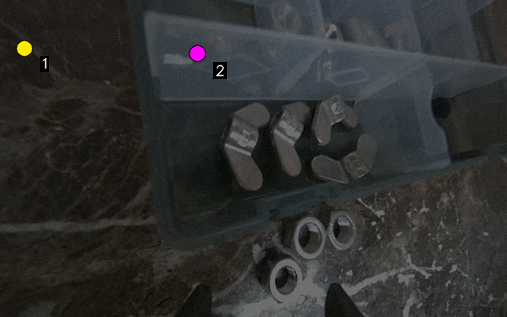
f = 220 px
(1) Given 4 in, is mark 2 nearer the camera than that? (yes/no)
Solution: Yes
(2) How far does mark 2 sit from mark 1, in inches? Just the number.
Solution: 3.4
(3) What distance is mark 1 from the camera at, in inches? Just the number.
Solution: 4.4
